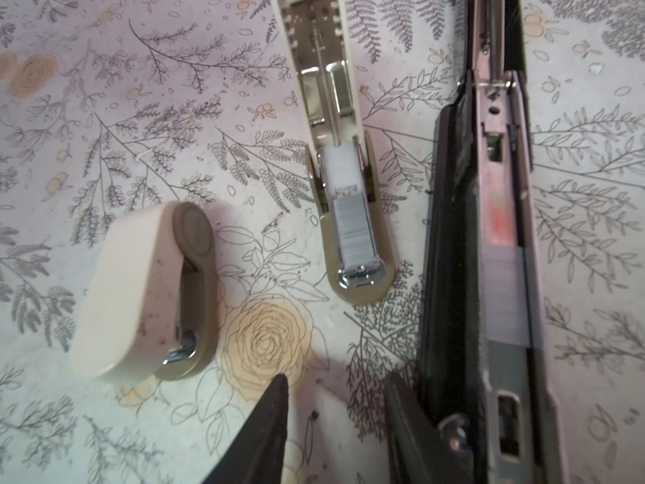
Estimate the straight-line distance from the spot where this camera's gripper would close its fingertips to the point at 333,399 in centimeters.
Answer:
1.0

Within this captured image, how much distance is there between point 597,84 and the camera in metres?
0.12

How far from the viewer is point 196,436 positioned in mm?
109

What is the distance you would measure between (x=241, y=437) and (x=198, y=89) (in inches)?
6.96

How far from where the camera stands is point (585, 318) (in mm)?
94

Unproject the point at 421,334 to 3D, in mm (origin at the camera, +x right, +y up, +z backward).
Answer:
(38, -32, -101)

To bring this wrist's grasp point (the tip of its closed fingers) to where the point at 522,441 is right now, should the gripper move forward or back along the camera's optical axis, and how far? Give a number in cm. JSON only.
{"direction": "back", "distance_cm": 3.9}

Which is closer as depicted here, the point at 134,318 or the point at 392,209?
the point at 134,318

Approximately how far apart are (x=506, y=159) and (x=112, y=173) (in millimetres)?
197

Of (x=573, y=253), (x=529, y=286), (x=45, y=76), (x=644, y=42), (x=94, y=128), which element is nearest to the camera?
(x=529, y=286)

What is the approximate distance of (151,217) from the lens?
0.342 feet

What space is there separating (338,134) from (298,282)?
6.1 cm

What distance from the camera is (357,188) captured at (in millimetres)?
107

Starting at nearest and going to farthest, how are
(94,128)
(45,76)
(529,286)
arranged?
(529,286) → (94,128) → (45,76)

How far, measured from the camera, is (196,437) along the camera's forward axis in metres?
0.11

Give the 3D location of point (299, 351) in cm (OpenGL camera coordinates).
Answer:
(-0.9, -4.1, -11.0)

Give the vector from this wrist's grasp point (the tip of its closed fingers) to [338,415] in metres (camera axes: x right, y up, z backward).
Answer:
(0.002, -0.011, -0.005)

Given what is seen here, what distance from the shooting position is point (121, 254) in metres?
0.10

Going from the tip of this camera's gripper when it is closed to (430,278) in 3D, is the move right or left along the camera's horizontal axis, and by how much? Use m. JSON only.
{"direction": "right", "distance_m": 0.037}

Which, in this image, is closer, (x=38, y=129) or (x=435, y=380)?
(x=435, y=380)

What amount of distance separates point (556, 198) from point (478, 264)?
6.5cm

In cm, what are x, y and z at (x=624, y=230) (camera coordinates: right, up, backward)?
(11.8, 0.4, -9.9)

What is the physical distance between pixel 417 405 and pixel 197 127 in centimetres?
16.7

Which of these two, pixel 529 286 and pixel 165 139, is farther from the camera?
pixel 165 139

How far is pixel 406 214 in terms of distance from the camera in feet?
0.39

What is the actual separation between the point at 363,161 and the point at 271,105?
0.251 ft

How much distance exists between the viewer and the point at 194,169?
0.494 ft
